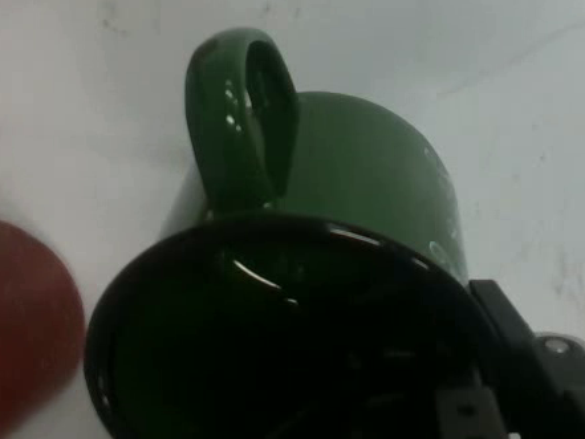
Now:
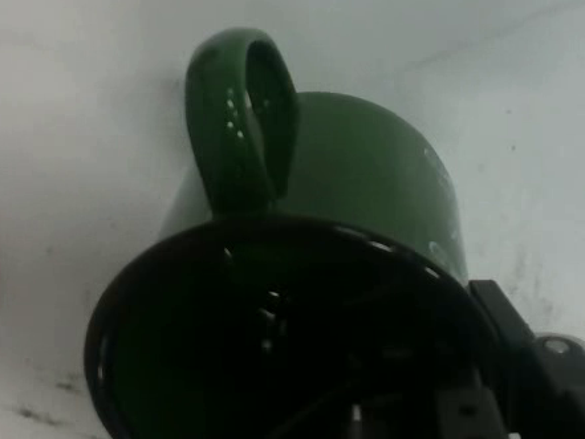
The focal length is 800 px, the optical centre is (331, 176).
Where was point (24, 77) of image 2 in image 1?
[105, 142]
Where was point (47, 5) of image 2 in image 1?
[122, 78]
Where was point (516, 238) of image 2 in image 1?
[555, 241]
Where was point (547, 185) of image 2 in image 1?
[576, 188]
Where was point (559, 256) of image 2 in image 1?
out of view
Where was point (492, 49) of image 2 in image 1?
[512, 72]
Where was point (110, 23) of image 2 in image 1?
[177, 87]
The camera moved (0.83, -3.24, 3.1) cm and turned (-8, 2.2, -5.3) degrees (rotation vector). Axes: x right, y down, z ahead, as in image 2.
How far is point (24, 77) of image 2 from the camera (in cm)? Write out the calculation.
Same point in image 1: (105, 142)
Lens distortion: small
With the camera's turn undone = (105, 142) rotated by (8, -2.2, 5.3) degrees = (77, 5)
Parallax in y = 5 - 77 = -72 px
Pixels from centre = 5 - 176 = -171 px
Depth = (focal length · move down - pixels from centre · move ahead) / parallax = (800 · (-3.24) - (-171) · 3.1) / (-72) = (-2592 - (-530.1)) / (-72) = -2061.9 / (-72) = 28.6 cm
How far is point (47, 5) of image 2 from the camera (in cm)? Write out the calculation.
Same point in image 1: (122, 78)
Lens distortion: small
With the camera's turn undone = (122, 78) rotated by (8, -2.2, 5.3) degrees = (98, -61)
Parallax in y = -61 - 5 = -66 px
Pixels from centre = -61 - 176 = -237 px
Depth = (focal length · move down - pixels from centre · move ahead) / parallax = (800 · (-3.24) - (-237) · 3.1) / (-66) = (-2592 - (-734.7)) / (-66) = -1857.3 / (-66) = 28.1 cm
